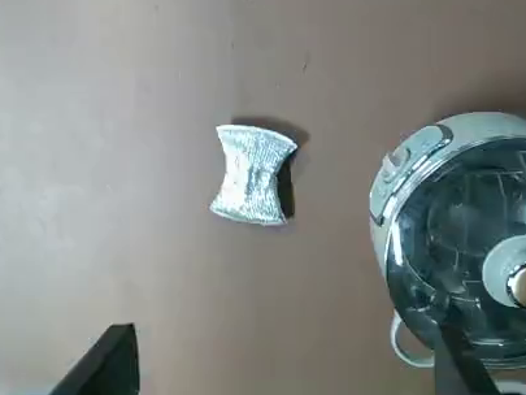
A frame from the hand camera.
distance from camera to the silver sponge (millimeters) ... 585
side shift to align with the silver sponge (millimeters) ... left 71
